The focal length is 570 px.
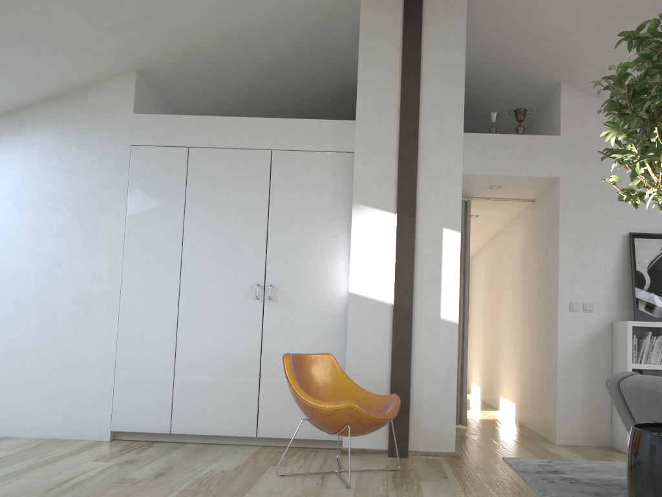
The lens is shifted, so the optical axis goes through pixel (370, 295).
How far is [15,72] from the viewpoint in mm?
4023

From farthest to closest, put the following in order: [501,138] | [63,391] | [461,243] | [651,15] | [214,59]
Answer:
[461,243]
[501,138]
[214,59]
[63,391]
[651,15]

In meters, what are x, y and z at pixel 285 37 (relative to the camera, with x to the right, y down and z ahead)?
(-0.70, -2.14, 4.74)

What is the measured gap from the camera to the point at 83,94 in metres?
4.46

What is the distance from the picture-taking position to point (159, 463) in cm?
360

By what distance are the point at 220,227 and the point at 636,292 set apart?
11.3ft

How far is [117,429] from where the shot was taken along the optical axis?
4263 millimetres

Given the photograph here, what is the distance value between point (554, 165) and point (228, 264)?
9.55ft

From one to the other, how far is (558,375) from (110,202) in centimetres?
388

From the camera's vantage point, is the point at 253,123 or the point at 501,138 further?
the point at 501,138

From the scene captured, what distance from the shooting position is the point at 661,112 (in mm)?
2039

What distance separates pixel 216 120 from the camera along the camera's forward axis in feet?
14.5

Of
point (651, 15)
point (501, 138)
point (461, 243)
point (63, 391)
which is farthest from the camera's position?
point (461, 243)

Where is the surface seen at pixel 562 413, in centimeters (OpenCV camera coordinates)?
(163, 99, 486)

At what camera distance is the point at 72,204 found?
440 centimetres

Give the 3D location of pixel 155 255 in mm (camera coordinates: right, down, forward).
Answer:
(-1635, -310, 4357)

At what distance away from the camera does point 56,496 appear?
281 centimetres

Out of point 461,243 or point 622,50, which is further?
point 461,243

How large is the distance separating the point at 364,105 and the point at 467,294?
227 cm

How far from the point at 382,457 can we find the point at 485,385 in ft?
14.3

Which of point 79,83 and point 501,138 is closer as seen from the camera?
point 79,83

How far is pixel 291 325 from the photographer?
169 inches

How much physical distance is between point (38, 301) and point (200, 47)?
2314 mm
